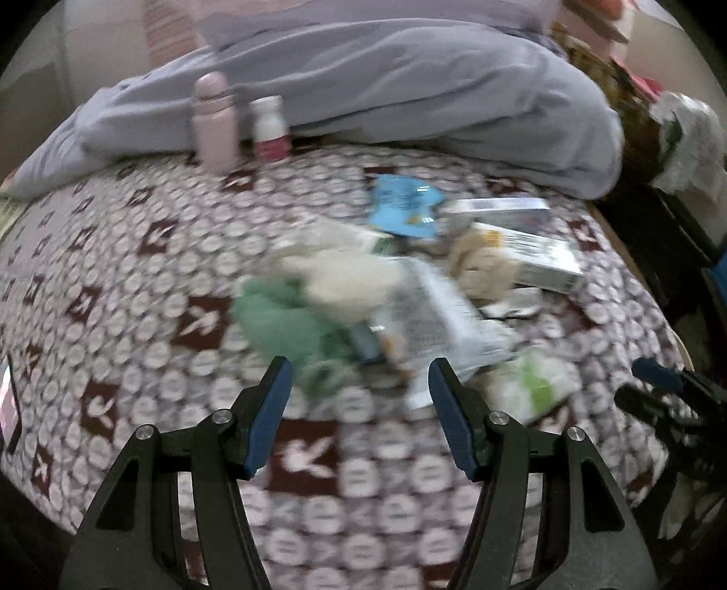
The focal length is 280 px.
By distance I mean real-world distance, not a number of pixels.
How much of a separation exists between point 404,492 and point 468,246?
0.192 m

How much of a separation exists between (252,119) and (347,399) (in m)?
0.396

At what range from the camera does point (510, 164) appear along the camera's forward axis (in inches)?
13.65

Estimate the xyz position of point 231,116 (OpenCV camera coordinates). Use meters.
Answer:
(-0.190, -0.266, 0.319)

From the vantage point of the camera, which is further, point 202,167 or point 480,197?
point 202,167

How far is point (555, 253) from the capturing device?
0.226 m

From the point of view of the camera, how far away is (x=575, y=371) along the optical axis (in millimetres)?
194

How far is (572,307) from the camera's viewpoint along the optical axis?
227 mm

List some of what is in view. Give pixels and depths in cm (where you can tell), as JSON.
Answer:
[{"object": "white printed wrapper", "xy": [436, 318], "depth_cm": 18.0}, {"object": "pink bottle", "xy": [214, 123], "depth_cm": 30.8}, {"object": "green-and-white packet", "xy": [532, 386], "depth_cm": 17.3}, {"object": "phone", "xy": [9, 409]}, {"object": "green crumpled wad", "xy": [282, 322], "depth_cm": 18.2}, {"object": "white bottle", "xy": [271, 130], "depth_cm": 33.9}]

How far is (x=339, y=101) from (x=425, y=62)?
0.136 m

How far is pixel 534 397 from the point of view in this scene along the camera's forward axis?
0.548 feet

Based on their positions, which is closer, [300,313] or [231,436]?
[231,436]

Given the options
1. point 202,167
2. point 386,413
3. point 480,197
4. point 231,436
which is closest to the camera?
point 231,436

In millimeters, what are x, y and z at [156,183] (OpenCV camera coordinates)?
(-352, -197, 362)

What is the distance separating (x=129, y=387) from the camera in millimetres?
174

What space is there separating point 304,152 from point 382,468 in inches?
16.65

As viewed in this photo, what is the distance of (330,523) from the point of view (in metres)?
0.136

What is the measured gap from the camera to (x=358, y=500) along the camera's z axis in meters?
0.148
